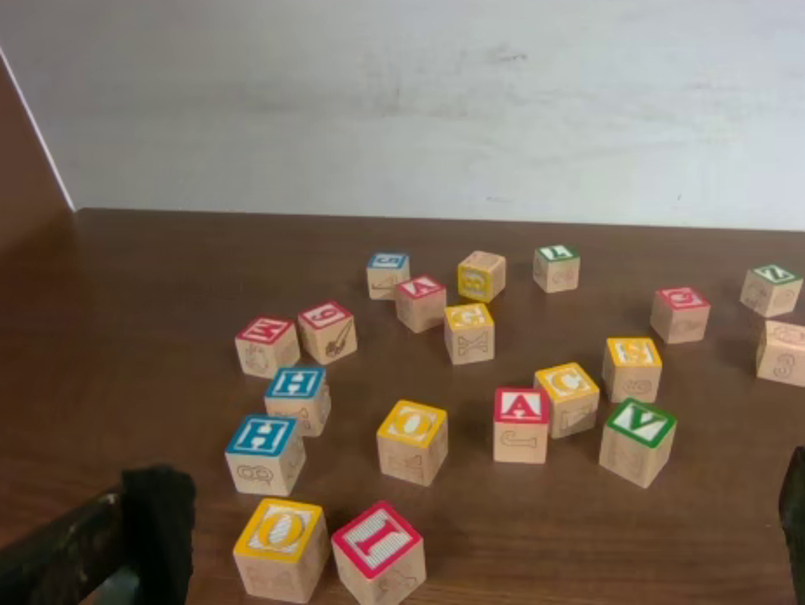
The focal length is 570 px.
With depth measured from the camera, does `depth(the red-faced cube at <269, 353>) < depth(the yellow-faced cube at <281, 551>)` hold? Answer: no
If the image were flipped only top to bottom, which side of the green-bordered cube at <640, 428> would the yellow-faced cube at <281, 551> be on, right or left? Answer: left
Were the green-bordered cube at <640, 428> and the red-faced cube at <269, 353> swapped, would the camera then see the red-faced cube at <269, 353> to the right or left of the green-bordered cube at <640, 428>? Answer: right
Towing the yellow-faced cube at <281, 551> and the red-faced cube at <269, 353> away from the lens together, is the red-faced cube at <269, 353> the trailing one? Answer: no
